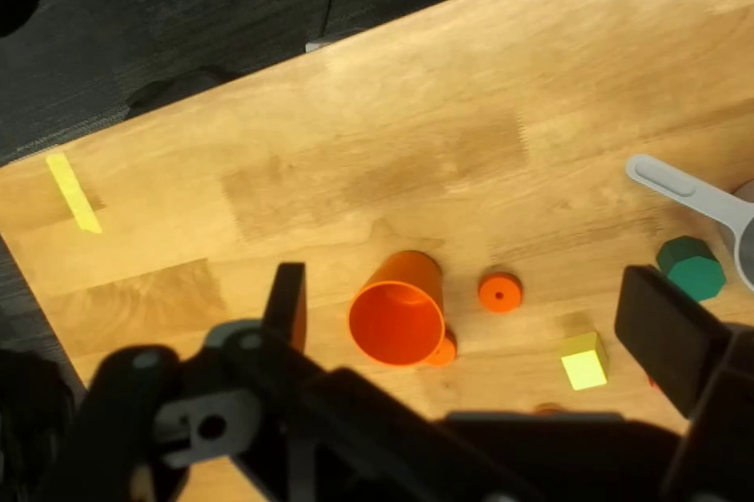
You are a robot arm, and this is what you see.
> The yellow block: how wide?
~3.6 centimeters
> From the camera's point of view, which is nearer: the handle or the yellow block?
the handle
> What is the distance between the camera and the cup?
~45.2 centimeters
